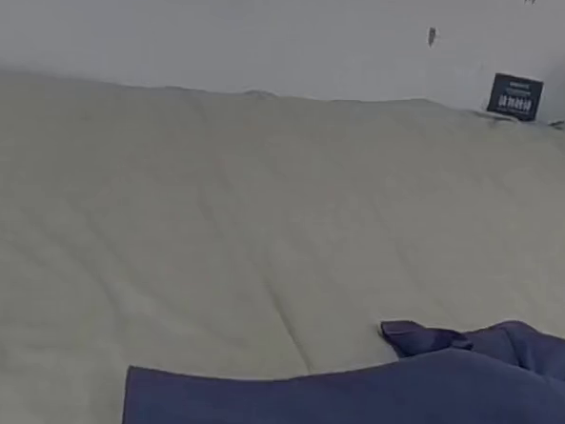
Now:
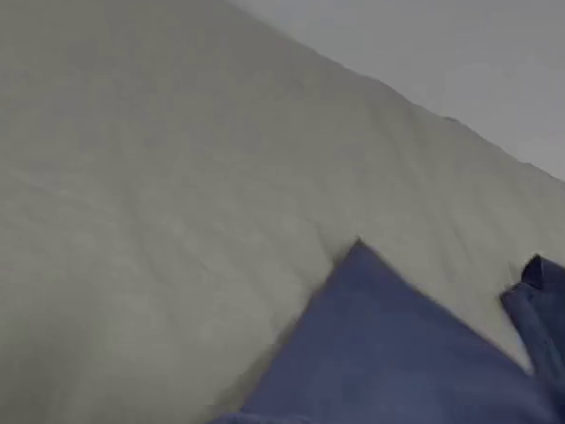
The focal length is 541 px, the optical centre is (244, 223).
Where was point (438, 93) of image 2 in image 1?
[235, 75]
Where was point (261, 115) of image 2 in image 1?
[49, 153]
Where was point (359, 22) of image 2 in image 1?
[145, 45]
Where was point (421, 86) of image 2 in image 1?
[218, 74]
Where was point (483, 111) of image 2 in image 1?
[280, 72]
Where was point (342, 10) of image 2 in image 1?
[127, 42]
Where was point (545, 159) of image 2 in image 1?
[354, 90]
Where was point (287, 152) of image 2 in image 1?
[68, 171]
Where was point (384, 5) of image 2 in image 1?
[159, 23]
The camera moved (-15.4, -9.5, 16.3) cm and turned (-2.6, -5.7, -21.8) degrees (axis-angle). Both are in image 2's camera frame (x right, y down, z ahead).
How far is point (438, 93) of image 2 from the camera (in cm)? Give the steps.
In image 1: (235, 75)
Lens distortion: too large to triangulate
Depth: about 102.5 cm
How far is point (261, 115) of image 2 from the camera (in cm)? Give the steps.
In image 1: (49, 153)
Lens distortion: too large to triangulate
Depth: about 55.8 cm
